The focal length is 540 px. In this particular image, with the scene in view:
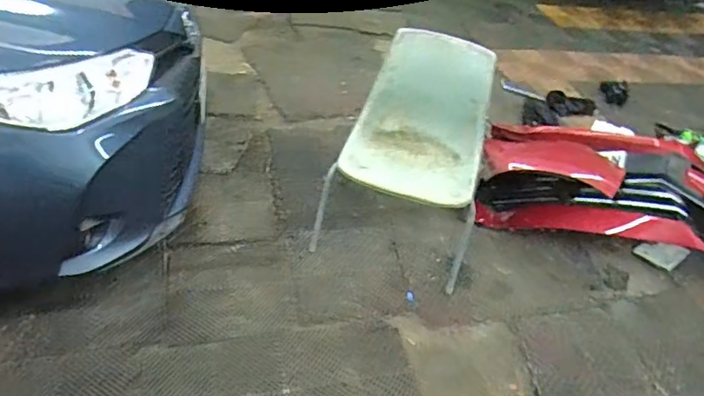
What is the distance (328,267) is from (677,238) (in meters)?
1.380

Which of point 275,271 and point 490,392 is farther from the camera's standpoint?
point 275,271

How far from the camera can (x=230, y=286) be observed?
6.205ft

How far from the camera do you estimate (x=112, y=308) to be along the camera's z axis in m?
1.760

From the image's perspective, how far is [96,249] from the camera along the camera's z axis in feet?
5.068

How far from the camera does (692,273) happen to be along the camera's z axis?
2.245 m

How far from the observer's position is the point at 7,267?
155.8 centimetres

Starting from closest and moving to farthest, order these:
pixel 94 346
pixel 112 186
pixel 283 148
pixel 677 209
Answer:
pixel 112 186
pixel 94 346
pixel 677 209
pixel 283 148

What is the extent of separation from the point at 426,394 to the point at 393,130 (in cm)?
94.8

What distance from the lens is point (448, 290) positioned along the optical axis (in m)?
1.976

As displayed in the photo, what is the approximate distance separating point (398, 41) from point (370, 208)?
69.4 cm

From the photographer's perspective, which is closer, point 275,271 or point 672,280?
point 275,271

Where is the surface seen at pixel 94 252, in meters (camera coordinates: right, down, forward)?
(-0.737, 0.155, 1.548)

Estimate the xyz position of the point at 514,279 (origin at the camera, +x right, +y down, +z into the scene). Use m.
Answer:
(0.606, 0.302, 2.016)

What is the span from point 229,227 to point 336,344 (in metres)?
0.657

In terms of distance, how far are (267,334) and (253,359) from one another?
0.097 m

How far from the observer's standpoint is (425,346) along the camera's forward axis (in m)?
1.857

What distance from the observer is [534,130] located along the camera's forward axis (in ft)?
8.208

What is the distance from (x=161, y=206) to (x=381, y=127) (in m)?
0.851

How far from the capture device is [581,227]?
7.575ft

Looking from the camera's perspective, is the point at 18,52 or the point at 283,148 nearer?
the point at 18,52

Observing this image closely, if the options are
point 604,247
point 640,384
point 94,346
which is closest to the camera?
point 94,346

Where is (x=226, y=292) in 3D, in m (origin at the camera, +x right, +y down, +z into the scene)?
(-0.434, 0.326, 1.872)
